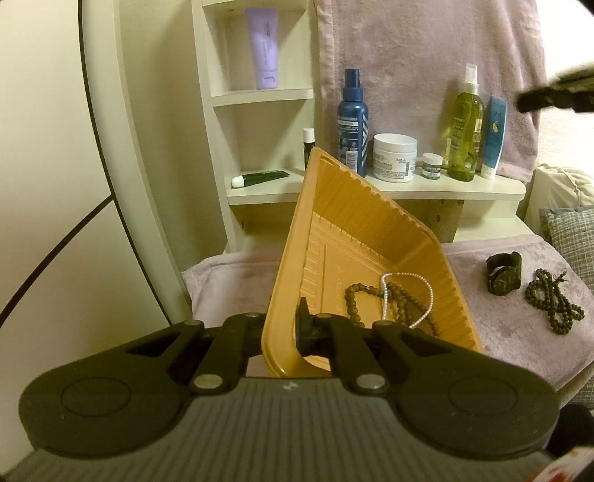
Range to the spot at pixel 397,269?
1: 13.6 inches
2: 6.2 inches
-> 1
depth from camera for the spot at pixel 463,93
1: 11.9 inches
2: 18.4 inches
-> 1
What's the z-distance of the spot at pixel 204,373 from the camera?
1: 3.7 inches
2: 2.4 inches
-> 2
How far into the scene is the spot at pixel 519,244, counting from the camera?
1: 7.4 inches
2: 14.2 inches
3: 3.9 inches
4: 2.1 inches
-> 2
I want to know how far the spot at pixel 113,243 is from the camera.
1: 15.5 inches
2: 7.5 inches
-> 1
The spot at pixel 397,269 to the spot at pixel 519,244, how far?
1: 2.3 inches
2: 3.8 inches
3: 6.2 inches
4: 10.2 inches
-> 4
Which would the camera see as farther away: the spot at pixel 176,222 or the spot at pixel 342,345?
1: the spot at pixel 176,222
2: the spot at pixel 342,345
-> 1
